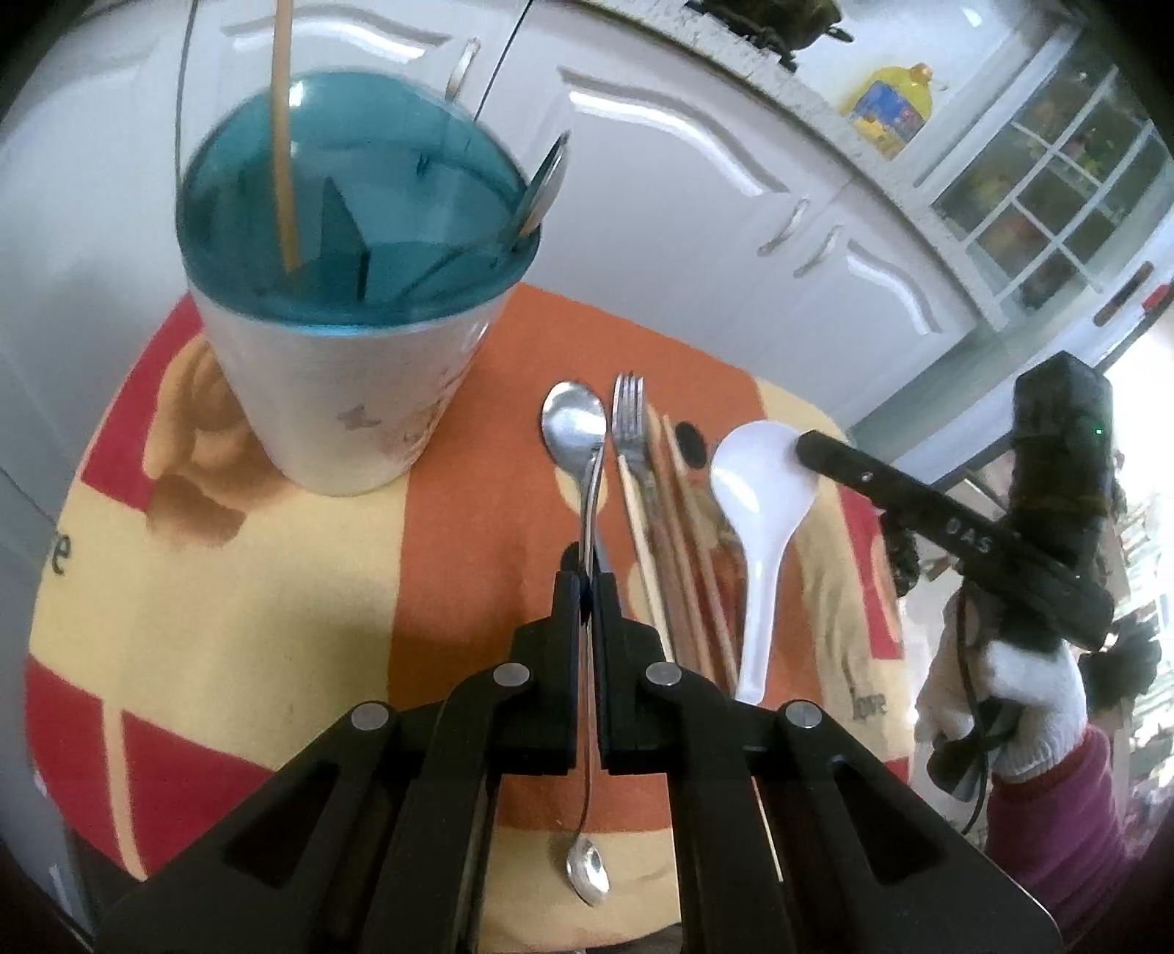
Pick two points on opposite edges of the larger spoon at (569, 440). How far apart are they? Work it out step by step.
Real size ≈ 3.1 cm
Edges: (540, 432), (596, 449)
Size in the image = sqrt((596 - 540)^2 + (449 - 432)^2) = 59 px
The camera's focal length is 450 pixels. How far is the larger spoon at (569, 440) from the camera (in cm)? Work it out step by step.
Distance = focal length * real size / size in the image = 450 * 3.1 / 59 = 23.6 cm
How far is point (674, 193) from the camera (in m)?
0.473
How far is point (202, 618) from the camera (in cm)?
12.7
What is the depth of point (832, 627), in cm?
27.6
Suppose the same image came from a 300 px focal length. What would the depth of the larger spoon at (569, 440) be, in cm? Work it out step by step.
Distance = focal length * real size / size in the image = 300 * 3.1 / 59 = 15.8 cm
